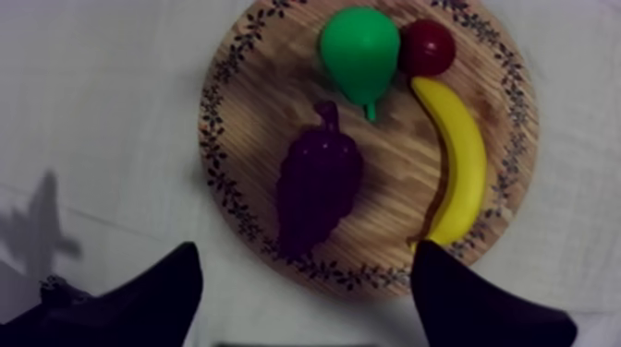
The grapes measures 2.4 inches across.
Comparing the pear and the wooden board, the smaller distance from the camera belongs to the pear.
